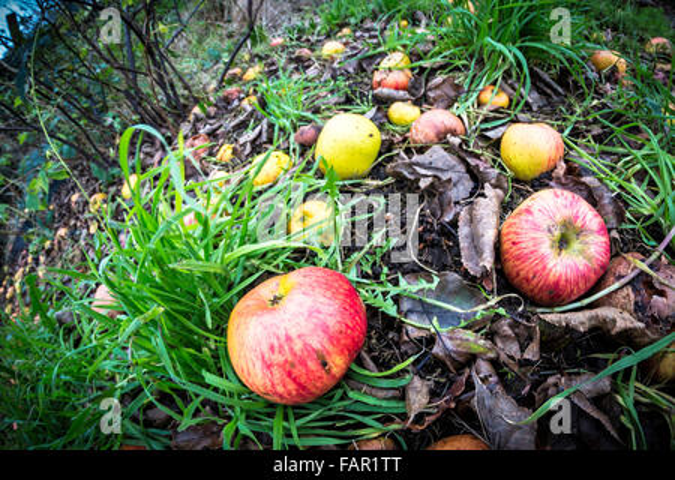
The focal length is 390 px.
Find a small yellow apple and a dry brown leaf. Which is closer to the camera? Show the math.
Small yellow apple: pixel (348, 146), depth ≈ 32.9 cm
Dry brown leaf: pixel (603, 323), depth ≈ 24.4 cm
Depths: 24.4 < 32.9
Closer to the camera: dry brown leaf
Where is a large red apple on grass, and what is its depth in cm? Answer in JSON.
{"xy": [296, 335], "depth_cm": 21.8}
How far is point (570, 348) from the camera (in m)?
0.26
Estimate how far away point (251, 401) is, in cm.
25.1
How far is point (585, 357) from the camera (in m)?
0.25
